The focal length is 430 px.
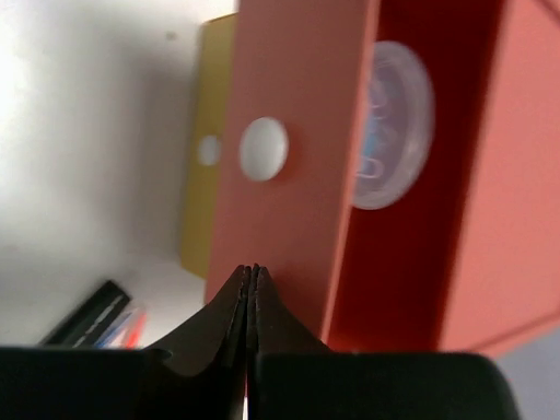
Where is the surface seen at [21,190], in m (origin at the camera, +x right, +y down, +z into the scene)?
(-0.159, -0.012, 0.257)

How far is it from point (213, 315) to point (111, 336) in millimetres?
250

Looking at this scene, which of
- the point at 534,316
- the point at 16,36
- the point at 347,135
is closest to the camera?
the point at 347,135

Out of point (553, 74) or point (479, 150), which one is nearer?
point (479, 150)

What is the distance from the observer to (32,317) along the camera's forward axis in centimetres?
27.1

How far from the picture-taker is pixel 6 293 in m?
0.259

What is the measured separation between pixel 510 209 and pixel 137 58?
24.8 centimetres

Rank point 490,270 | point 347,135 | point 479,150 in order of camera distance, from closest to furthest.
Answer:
1. point 347,135
2. point 479,150
3. point 490,270

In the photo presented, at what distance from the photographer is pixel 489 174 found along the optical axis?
0.182 m

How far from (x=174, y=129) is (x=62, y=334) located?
6.43 inches

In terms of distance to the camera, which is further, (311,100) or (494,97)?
(494,97)

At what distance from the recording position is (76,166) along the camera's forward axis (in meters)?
0.277

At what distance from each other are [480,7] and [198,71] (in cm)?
20.0

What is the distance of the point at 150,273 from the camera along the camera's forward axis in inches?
12.80

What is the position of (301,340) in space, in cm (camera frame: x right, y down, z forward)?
(0.4, 2.6, 8.3)

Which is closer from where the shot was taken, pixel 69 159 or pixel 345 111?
pixel 345 111

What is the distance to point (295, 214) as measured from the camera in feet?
0.442

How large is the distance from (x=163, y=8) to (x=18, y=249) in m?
0.189

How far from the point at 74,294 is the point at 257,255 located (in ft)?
0.651

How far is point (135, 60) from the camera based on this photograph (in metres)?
0.293

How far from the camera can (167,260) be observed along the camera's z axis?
334 millimetres

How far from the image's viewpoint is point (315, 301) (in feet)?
0.416

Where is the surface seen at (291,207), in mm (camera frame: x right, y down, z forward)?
(4, -1, 136)
